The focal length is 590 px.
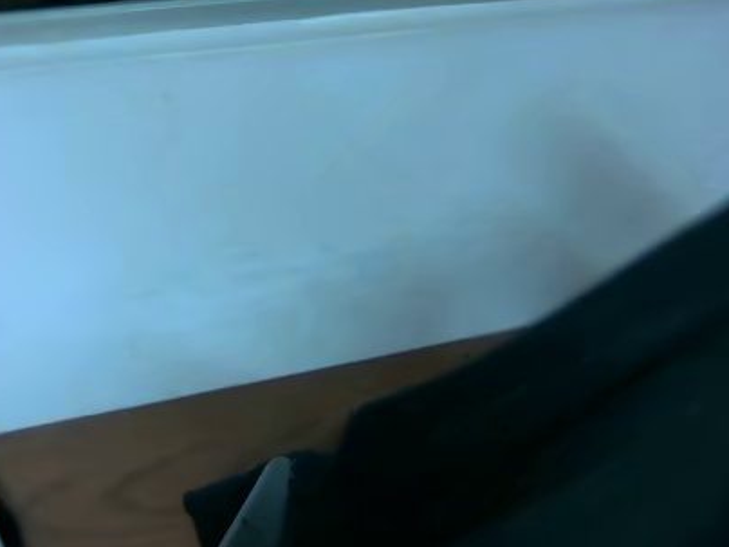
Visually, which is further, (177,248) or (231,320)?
(231,320)

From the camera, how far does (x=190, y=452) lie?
21.70 inches

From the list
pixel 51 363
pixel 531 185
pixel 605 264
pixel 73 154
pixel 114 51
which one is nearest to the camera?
pixel 114 51

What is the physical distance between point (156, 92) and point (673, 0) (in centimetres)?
44.1

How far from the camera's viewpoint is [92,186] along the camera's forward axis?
0.442 m

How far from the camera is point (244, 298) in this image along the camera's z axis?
0.556 m

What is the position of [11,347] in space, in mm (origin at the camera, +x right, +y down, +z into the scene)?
(-322, 67, 500)

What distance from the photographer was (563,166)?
595 millimetres

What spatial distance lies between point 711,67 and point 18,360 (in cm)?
70.4

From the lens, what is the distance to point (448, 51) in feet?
1.582

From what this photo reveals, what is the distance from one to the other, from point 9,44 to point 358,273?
35.2 cm

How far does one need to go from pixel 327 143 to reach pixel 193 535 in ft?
1.156

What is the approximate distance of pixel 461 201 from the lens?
1.893 feet

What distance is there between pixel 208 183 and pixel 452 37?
228 mm

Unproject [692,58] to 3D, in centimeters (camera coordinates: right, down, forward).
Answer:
(29.7, -19.7, 57.1)

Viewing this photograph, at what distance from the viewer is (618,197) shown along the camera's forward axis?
2.118 ft

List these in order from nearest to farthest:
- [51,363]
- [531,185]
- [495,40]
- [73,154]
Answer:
[73,154] < [495,40] < [51,363] < [531,185]

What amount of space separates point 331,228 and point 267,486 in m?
0.470

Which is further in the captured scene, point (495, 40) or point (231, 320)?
point (231, 320)

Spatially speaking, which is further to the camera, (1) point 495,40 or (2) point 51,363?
(2) point 51,363

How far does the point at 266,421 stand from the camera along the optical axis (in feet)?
1.928

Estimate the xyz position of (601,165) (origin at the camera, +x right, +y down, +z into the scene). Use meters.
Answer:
(0.233, -0.108, 0.610)

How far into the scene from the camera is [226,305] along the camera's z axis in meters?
0.554
